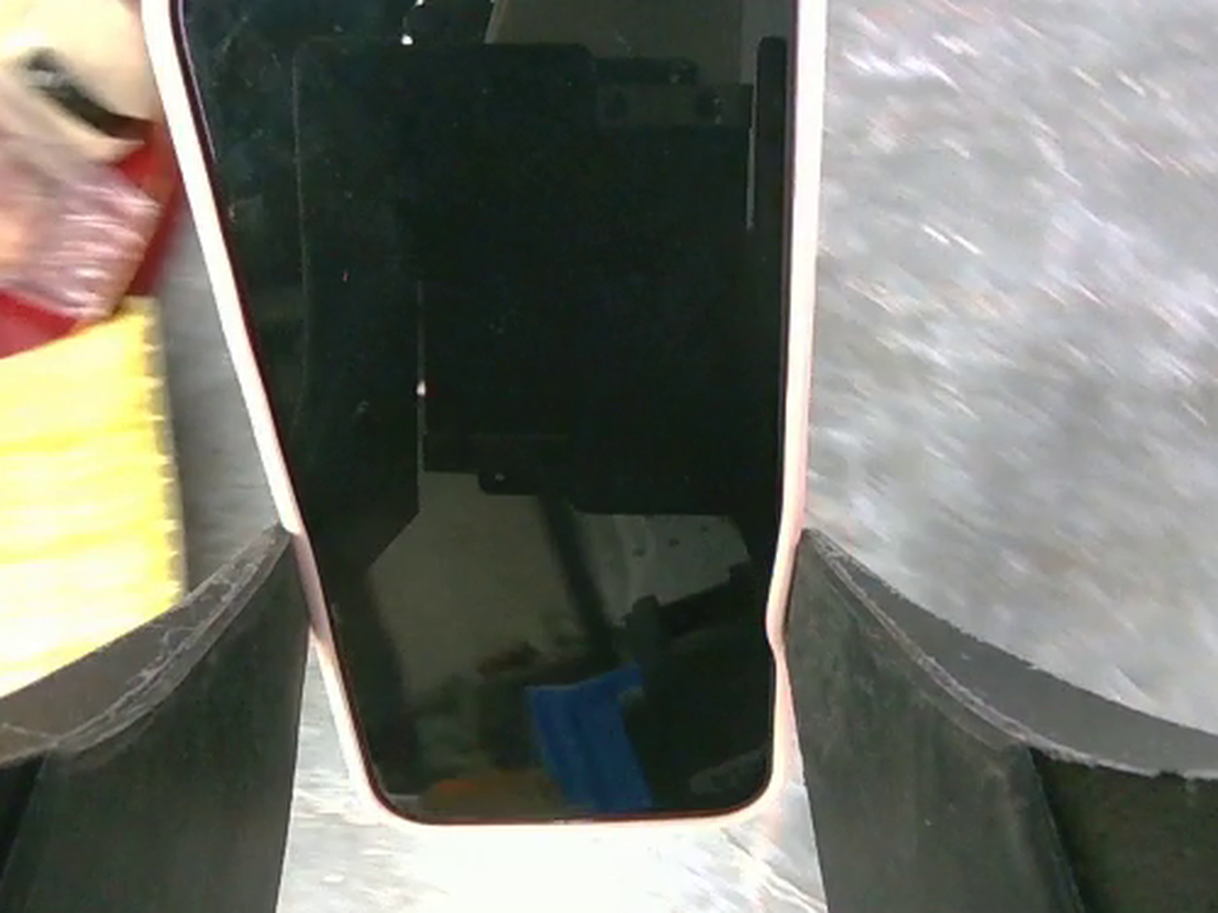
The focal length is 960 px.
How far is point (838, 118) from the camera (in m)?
0.340
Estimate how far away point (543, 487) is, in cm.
13.1
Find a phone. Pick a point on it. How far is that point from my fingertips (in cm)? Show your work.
Where the fingertips would meet: pixel (556, 552), depth ≈ 14.9 cm
Phone: pixel (494, 98), depth ≈ 10.8 cm
Forward = object depth - fingertip depth = 10.8 - 14.9 = -4.1 cm
Right of the fingertips ≈ -0.7 cm
Down from the fingertips ≈ -5.7 cm
Distance = sqrt(forward^2 + right^2 + down^2) = sqrt((-4.1)^2 + (-0.7)^2 + (-5.7)^2) = 7.1 cm
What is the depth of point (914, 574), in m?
0.284
